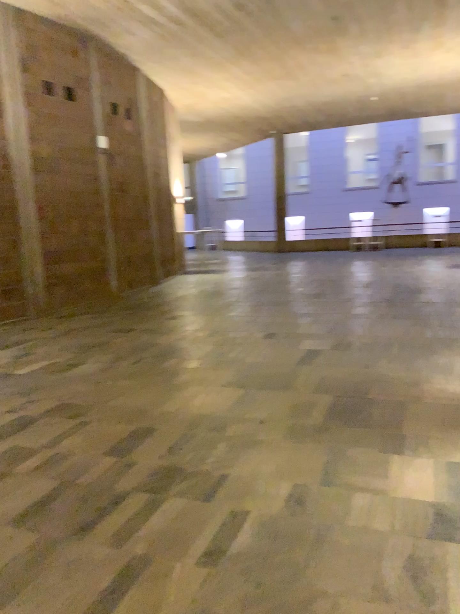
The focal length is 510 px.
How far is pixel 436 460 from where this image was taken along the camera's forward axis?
285 cm

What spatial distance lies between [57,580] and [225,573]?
2.21 ft

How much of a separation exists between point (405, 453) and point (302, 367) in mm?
1790

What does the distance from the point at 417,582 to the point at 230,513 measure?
875 mm

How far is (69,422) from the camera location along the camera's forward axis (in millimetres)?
3682

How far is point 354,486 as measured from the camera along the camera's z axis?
8.61 feet

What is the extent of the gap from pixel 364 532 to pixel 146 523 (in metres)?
1.00

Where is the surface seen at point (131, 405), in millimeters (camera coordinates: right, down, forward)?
(-751, 811, 3941)

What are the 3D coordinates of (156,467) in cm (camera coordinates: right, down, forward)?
(-42, 96, 294)

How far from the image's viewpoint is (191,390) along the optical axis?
4.20 meters

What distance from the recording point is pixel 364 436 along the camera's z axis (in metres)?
3.19

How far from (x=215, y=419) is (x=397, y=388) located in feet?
4.87

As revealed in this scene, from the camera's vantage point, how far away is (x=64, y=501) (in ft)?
8.68

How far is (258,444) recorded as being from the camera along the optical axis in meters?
3.18

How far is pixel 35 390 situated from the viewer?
14.4ft

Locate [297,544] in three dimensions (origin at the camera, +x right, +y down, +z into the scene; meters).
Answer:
(0.29, 1.05, 2.19)

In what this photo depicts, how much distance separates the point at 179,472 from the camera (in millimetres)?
2869
